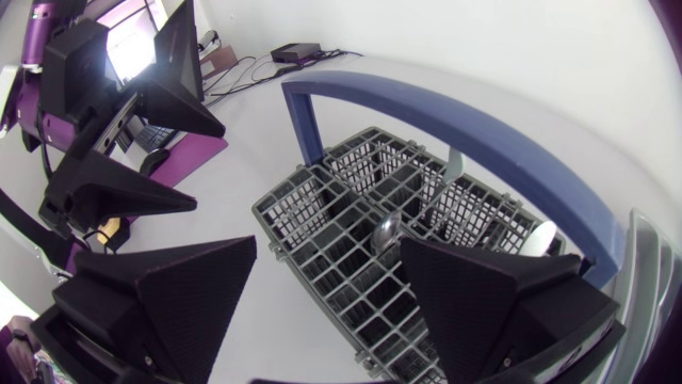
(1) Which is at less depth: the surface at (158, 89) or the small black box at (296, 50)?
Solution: surface at (158, 89)
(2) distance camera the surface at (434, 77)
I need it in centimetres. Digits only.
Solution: 56.4
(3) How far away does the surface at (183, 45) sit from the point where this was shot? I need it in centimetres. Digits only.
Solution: 62.4
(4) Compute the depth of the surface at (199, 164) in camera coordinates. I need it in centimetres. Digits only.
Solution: 51.5
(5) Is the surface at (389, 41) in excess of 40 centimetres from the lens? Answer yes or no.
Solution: yes
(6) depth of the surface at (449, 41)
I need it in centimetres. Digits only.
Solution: 51.3
